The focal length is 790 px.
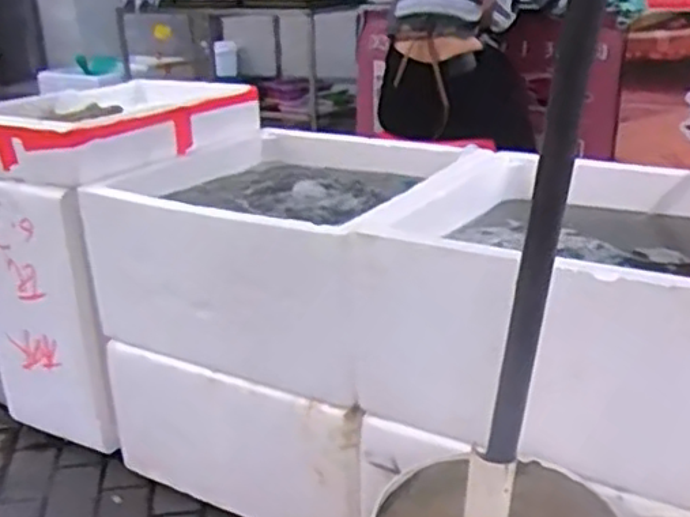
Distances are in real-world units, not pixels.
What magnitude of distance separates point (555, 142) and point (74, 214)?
120.4cm

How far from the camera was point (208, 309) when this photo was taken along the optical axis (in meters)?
1.41

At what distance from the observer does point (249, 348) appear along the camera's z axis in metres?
1.38

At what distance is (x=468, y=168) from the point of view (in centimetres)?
147.0

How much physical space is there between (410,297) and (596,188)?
1.586 feet

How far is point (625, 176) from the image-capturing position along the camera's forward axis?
54.71 inches

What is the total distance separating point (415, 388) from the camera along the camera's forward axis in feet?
3.86

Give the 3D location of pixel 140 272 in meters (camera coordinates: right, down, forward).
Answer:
(-0.385, 0.028, 1.498)

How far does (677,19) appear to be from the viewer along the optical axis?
231.0 cm

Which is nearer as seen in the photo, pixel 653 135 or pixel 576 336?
pixel 576 336

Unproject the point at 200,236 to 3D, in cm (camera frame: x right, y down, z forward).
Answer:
(-25.3, -3.8, 139.6)

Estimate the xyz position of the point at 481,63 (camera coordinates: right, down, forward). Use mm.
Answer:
(391, -559, 2306)

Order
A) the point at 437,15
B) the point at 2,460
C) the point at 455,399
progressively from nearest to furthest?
the point at 455,399
the point at 2,460
the point at 437,15

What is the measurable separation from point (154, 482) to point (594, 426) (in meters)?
0.98

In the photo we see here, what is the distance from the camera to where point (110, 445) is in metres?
1.77

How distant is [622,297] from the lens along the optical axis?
3.085 ft

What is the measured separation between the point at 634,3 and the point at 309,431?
1.67 m

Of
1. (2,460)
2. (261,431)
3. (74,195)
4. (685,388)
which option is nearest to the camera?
(685,388)

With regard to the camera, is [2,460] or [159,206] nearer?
[159,206]

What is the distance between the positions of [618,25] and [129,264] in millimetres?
1601

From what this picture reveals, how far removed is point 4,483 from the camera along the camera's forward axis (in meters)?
1.76

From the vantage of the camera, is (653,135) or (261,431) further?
(653,135)

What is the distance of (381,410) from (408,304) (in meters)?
0.21
